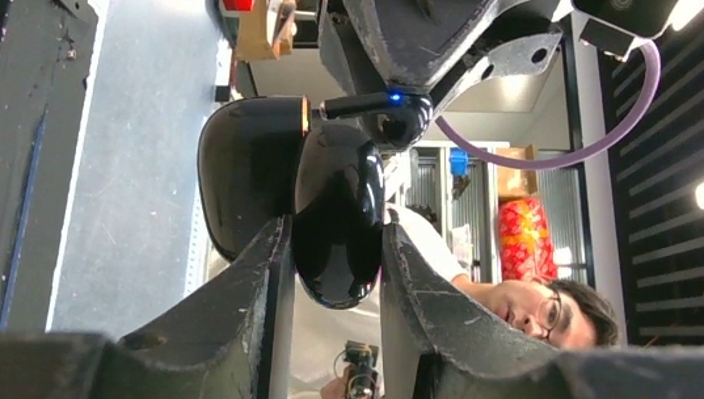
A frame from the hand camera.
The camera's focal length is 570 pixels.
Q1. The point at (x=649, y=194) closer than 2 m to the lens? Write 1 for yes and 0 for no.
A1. 0

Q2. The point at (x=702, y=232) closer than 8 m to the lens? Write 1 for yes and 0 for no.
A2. 1

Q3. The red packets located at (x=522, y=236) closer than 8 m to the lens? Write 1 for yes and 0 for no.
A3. 1

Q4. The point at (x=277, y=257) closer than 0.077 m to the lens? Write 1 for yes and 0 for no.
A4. 0

